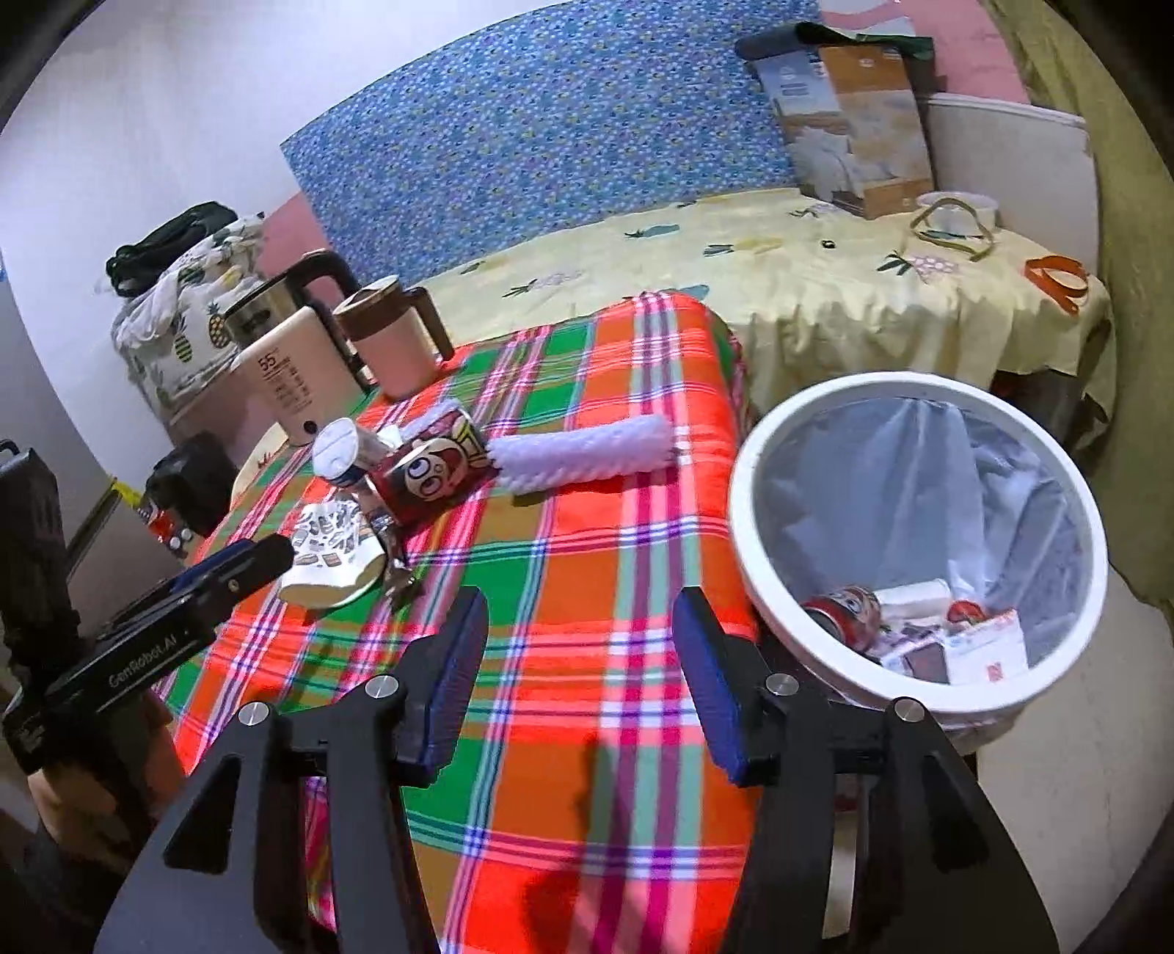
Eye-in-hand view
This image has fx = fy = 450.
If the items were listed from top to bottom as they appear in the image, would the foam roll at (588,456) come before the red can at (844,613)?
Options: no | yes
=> yes
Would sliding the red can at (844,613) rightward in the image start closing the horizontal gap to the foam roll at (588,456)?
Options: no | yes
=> no
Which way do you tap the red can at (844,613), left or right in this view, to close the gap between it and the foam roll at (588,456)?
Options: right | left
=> left
